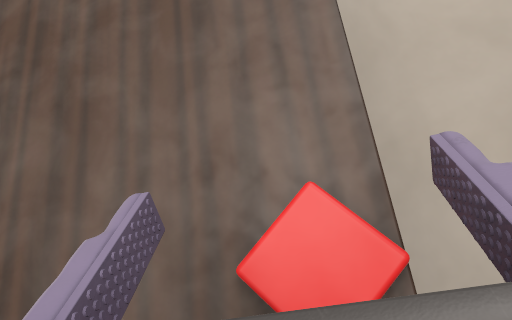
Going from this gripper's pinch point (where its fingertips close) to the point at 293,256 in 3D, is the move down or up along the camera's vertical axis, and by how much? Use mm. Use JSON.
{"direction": "down", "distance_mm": 43}

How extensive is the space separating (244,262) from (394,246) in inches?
3.24

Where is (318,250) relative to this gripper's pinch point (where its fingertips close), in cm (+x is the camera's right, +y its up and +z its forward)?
(2.3, -3.9, 5.7)

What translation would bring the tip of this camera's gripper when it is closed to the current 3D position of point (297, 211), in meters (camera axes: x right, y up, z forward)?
(0.012, -0.019, 0.066)

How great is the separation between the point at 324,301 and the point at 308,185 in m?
0.064

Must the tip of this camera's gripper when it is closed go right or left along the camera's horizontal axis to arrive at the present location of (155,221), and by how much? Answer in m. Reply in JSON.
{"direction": "left", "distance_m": 0.053}

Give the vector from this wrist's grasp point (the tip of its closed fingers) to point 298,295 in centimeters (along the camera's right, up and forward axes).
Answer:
(1.1, -6.2, 5.2)

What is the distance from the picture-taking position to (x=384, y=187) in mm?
219

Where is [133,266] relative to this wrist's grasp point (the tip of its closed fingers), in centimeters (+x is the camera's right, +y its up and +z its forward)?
(-5.5, -2.7, -1.8)

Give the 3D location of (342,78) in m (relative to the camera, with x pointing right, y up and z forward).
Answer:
(0.057, 0.053, 0.247)

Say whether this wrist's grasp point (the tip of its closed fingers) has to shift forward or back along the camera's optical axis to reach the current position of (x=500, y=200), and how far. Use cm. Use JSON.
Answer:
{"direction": "back", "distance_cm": 5.6}

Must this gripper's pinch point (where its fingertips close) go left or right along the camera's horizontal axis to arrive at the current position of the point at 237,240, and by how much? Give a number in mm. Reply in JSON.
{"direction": "left", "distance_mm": 23}

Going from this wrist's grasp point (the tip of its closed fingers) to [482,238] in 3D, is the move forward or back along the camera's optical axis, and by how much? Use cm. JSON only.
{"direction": "back", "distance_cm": 4.7}

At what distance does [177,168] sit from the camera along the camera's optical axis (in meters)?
0.254

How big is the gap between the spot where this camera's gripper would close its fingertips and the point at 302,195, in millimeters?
71

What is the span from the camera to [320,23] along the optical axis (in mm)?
265

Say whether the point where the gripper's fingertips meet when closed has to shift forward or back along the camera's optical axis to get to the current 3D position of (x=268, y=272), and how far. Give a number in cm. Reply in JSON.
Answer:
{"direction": "forward", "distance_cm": 5.9}

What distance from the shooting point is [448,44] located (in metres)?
1.068

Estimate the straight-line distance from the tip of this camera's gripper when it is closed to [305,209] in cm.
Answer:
7.0
